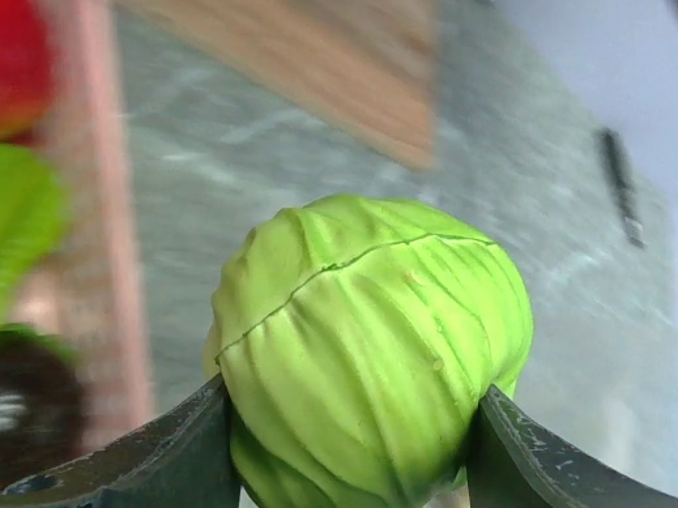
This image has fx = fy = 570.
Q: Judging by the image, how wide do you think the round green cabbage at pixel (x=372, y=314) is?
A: Approximately 6.3cm.
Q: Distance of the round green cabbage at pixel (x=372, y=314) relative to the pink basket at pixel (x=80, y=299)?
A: Approximately 19.7cm.
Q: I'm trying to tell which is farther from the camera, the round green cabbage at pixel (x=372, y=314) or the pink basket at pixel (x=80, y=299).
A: The pink basket.
